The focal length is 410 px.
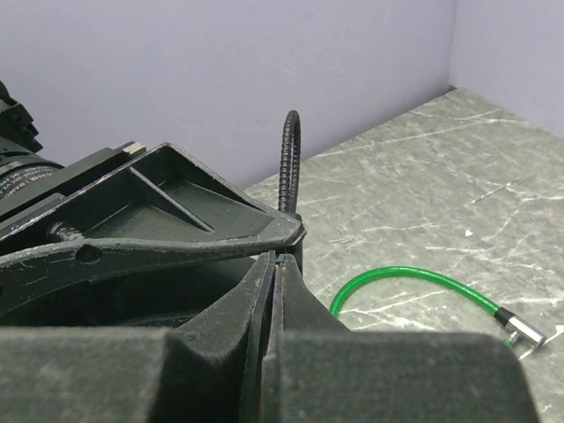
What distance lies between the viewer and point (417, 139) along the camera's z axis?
2.581ft

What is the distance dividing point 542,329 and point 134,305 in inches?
19.86

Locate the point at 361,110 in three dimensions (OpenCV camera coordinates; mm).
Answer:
(169, -213, 855)

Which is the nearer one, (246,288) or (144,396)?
(144,396)

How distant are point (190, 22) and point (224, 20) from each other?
5.4 centimetres

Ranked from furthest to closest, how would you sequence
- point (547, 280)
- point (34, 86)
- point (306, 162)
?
point (306, 162) → point (34, 86) → point (547, 280)

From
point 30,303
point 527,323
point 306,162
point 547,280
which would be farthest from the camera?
point 306,162

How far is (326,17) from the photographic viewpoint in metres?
0.699

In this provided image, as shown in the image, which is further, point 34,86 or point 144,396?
point 34,86

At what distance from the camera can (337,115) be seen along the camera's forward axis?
0.836 meters

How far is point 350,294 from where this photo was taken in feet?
1.919

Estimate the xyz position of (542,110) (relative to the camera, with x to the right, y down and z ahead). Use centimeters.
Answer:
(47.0, -18.2, 71.3)

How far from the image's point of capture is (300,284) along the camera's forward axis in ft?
0.360

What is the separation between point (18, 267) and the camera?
141 millimetres

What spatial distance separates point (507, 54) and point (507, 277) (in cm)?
43.6

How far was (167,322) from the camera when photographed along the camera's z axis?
0.178 metres

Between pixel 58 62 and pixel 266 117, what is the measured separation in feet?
1.138

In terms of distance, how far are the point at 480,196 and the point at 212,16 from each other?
1.682 ft

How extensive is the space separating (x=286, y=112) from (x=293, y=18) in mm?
169

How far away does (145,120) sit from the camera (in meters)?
0.675

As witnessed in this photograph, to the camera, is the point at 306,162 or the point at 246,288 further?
the point at 306,162

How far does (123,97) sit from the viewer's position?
638mm

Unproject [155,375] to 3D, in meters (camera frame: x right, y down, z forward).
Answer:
(-0.010, 0.013, 0.032)
